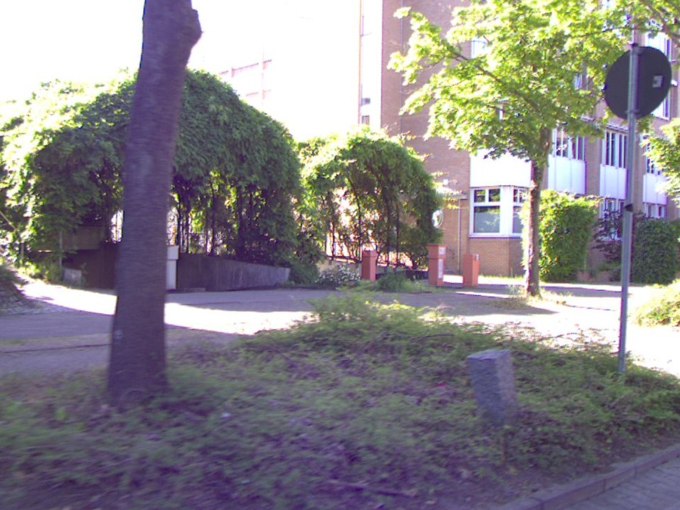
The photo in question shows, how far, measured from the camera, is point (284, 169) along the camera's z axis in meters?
22.3

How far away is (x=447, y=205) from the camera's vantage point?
3642 centimetres

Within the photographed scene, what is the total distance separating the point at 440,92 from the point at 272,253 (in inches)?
325

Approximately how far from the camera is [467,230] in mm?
35773

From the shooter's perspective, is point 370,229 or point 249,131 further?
point 370,229

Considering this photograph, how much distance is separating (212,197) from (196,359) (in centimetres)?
2021

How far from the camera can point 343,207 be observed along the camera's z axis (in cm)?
3338

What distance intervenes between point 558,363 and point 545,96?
1160cm

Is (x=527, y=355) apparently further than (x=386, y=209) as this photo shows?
No

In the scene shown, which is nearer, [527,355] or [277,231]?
[527,355]

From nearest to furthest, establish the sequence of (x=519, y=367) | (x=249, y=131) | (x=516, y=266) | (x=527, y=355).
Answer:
(x=519, y=367), (x=527, y=355), (x=249, y=131), (x=516, y=266)

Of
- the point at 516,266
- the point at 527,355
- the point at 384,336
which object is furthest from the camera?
the point at 516,266

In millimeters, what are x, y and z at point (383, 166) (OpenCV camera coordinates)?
(1634, -3354, 30264)

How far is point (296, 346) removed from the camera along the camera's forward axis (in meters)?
7.32

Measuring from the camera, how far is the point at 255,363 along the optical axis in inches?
270

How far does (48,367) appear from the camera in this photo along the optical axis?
6999 millimetres

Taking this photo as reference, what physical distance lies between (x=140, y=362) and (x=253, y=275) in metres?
18.1

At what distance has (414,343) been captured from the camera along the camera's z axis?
23.7 ft

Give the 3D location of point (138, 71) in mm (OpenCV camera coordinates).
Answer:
(-1262, -1118, 4599)

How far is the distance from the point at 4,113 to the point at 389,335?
17468 millimetres

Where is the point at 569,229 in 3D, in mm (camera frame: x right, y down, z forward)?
(8607, -934, 30646)

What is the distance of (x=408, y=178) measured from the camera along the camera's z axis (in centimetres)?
2929

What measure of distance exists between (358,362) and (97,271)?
2604 cm
